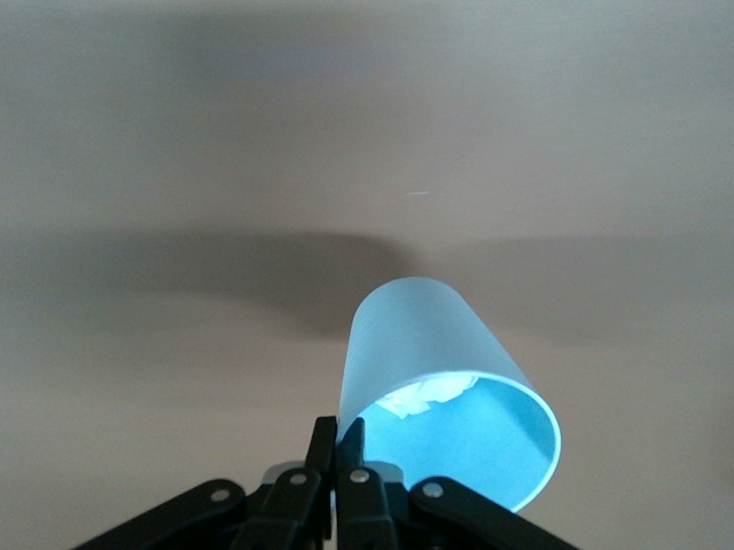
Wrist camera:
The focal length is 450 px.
Operator: What's the depth of pixel (x=164, y=296) in this frame? Reply in plain English.
Robot: The camera is 28 cm from pixel (x=164, y=296).
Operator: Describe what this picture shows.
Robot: A black gripper reaches in from the bottom of the picture, with its fingers at the rim of a light blue cup. The cup is tilted so its open end faces the camera, and there is a bright white patch inside it. Behind it is a plain greyish surface with soft, dark shadows across it.
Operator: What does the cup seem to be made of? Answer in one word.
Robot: Plastic
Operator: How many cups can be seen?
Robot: There is one cup in view.
Operator: Which is nearer to us in this shot, pixel (x=637, y=405) or pixel (x=514, y=194)? Reply in plain English.
Robot: pixel (x=514, y=194)
